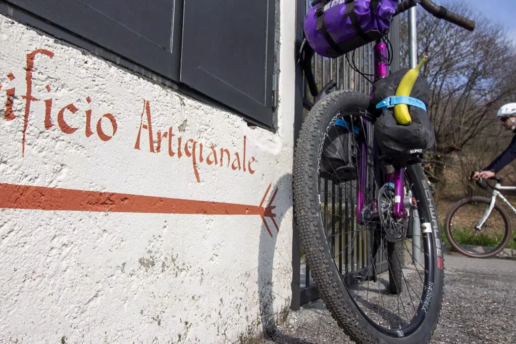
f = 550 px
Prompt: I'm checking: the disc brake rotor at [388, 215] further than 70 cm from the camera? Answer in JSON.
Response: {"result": true}

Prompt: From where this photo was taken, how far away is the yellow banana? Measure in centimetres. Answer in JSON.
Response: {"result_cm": 134.5}

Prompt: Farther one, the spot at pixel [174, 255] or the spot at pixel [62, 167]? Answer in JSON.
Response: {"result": "spot at pixel [174, 255]"}

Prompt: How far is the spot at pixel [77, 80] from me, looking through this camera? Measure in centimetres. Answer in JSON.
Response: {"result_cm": 88.1}

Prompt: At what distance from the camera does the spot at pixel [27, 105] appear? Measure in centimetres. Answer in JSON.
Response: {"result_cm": 81.8}

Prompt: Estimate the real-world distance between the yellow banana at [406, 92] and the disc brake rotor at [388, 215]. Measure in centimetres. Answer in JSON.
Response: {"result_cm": 33.4}

